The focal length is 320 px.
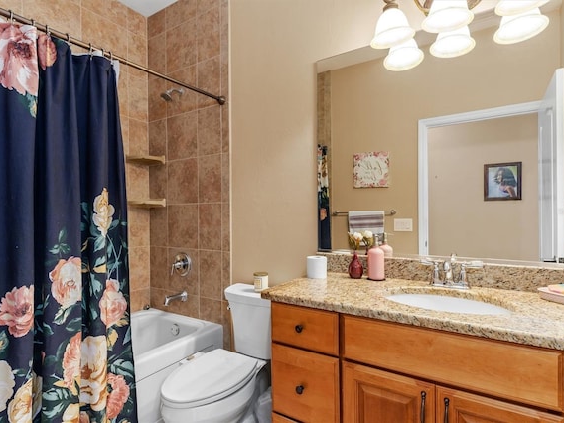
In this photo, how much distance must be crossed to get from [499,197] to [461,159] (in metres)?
0.22

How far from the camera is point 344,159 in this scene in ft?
5.59

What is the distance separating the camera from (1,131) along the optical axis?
3.78 feet

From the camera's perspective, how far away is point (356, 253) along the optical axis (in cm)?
163

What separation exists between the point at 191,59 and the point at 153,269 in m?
1.58

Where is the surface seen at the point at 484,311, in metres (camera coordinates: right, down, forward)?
(0.75, 0.37, 1.21)

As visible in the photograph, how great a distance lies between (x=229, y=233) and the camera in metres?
2.07

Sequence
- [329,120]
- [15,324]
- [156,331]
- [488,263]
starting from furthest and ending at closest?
[156,331], [329,120], [488,263], [15,324]

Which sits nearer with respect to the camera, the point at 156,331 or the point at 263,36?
the point at 263,36

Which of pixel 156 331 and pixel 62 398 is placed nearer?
pixel 62 398

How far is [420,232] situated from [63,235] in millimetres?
1529

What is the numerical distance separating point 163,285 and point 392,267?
1.69 meters

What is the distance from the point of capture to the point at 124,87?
2369 mm

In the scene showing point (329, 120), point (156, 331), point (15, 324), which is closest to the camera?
point (15, 324)

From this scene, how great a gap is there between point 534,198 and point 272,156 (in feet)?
4.10

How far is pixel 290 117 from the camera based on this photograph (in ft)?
6.05

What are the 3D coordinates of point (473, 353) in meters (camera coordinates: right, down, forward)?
(0.55, 0.41, 0.93)

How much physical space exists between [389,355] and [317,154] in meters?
1.08

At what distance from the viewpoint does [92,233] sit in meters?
1.38

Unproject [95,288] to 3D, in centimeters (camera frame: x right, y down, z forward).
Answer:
(-79, 33, 135)

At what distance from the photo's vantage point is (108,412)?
4.65ft

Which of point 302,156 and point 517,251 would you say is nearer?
point 517,251

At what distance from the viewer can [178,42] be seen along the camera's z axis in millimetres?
2341
